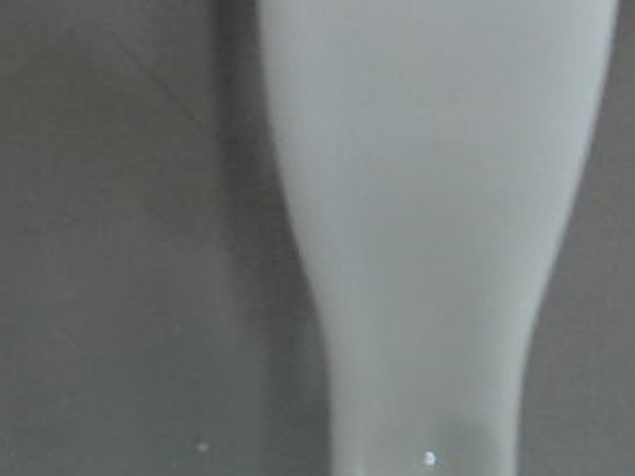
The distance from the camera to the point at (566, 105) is 0.148 m.
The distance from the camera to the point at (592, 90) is 0.153 m.
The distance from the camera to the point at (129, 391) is 0.212 m.
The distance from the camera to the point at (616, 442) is 0.229 m.
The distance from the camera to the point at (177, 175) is 0.186 m.
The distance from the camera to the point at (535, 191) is 0.150 m.
